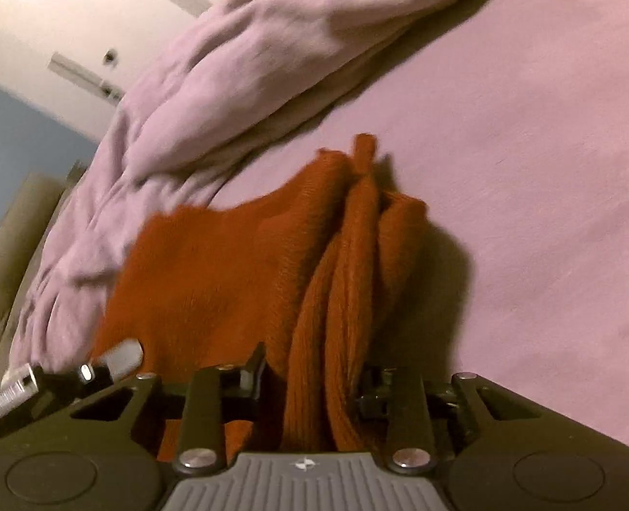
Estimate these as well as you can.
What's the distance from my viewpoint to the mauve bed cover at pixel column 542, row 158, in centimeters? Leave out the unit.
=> 14.3
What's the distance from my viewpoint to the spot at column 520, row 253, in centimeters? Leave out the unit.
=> 13.7
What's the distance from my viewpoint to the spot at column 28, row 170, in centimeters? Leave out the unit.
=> 164.9
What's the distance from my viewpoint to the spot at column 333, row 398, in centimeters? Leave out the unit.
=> 9.8
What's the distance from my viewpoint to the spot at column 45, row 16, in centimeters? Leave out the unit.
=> 131.3
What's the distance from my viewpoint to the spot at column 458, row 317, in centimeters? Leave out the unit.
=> 14.9
